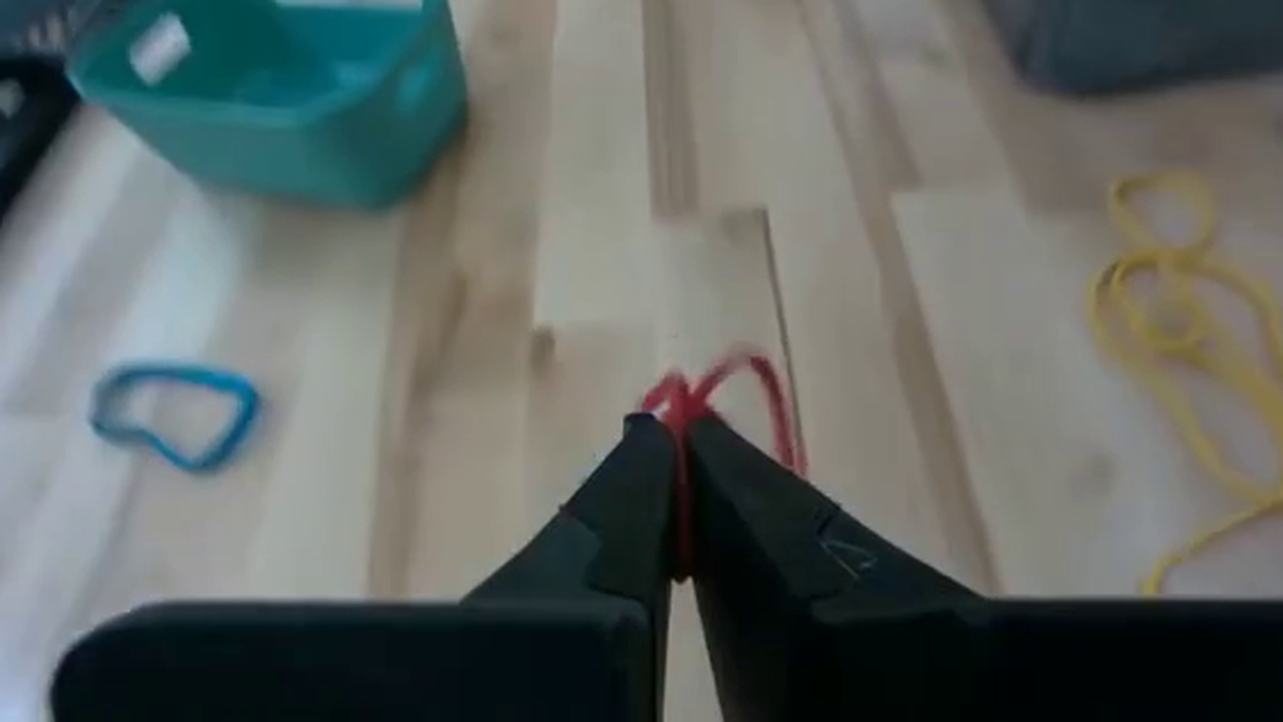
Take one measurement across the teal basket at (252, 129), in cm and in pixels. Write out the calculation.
Real size ≈ 16.7 cm
Edge pixels: (72, 61), (463, 90)
Size in the image = √((463 - 72)² + (90 - 61)²) = 392 px
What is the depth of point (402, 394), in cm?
25.7
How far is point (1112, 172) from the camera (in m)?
0.26
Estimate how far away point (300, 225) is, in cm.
31.8
